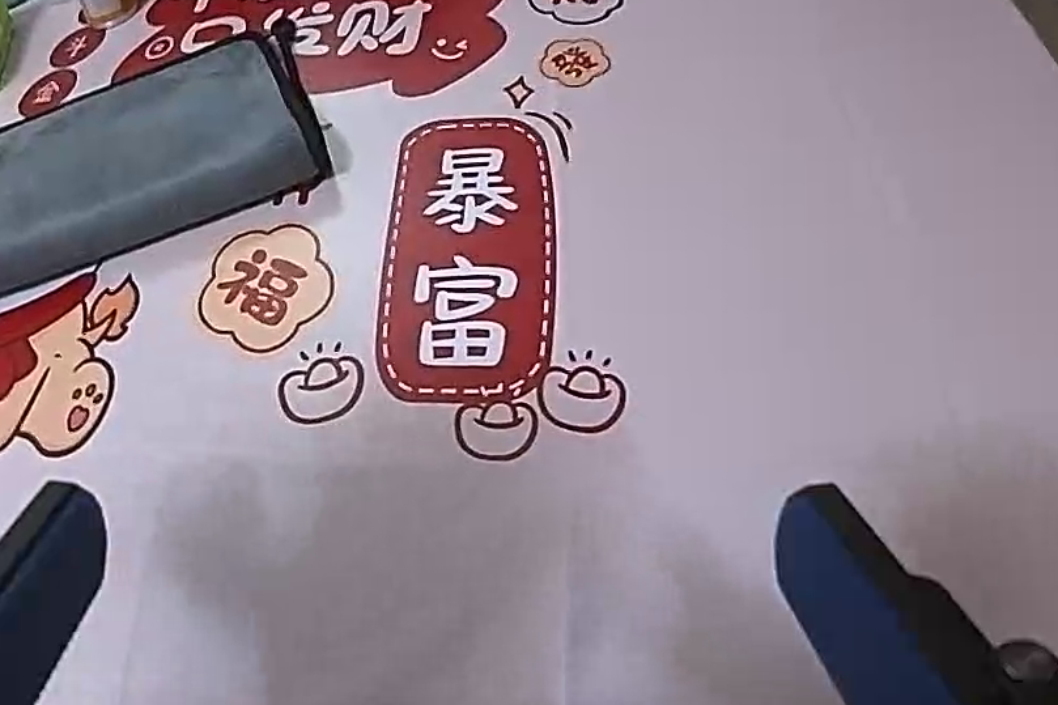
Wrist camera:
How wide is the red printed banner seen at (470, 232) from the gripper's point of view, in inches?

roughly 4 in

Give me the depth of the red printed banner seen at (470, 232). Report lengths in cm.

roughly 47 cm

